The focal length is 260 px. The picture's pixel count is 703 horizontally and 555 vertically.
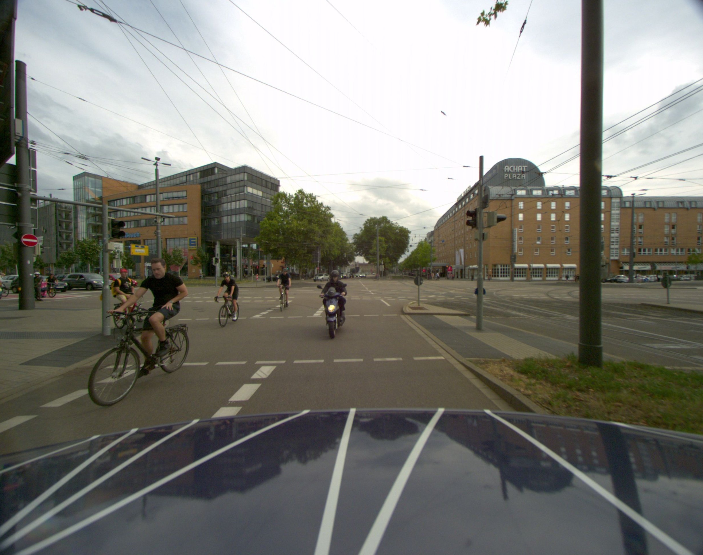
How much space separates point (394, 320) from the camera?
884 cm

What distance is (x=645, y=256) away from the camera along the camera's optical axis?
62058 mm

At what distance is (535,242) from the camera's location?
203 ft

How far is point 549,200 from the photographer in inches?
2427

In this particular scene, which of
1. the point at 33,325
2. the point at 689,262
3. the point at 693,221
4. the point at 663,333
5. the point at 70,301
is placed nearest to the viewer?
the point at 663,333

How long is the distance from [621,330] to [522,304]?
617cm

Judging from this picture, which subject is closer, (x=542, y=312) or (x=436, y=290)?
(x=542, y=312)

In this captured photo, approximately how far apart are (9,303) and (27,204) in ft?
26.5

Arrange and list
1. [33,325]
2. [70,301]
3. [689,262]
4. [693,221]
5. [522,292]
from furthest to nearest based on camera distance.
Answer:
[693,221] > [689,262] > [522,292] > [70,301] > [33,325]

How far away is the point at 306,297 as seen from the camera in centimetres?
1794

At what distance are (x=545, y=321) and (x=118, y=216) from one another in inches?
3796

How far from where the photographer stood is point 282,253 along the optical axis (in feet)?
182

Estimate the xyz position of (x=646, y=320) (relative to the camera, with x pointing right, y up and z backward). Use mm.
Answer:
(10545, -1554, -9272)

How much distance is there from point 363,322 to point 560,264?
239 ft

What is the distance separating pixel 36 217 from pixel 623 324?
25369 millimetres

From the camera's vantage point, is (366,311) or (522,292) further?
(522,292)

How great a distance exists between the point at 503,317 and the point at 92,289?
1295 inches

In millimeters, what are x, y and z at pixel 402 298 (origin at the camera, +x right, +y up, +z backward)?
(3390, -1406, -17502)

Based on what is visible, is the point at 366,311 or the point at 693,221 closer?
the point at 366,311

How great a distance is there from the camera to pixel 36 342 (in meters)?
6.72

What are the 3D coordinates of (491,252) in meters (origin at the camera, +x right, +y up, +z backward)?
(33.38, 5.99, -62.04)

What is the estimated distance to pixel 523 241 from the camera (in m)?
62.0

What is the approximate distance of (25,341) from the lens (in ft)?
22.2
